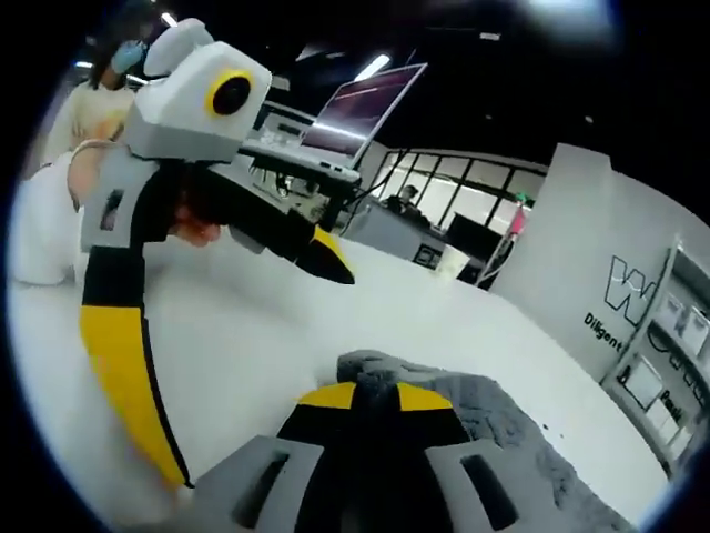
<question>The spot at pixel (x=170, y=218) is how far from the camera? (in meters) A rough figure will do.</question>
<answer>approx. 0.12 meters</answer>
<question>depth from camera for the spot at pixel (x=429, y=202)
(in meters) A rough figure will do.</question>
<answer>approx. 4.63 meters</answer>
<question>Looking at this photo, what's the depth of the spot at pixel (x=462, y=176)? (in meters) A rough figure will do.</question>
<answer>approx. 3.95 meters</answer>
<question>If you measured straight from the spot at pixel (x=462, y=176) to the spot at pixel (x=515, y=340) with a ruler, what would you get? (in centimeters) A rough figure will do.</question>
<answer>approx. 436 centimeters</answer>
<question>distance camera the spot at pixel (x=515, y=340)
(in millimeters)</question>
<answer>approx. 422 millimeters</answer>
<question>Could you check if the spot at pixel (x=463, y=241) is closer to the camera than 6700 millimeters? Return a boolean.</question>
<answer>true</answer>
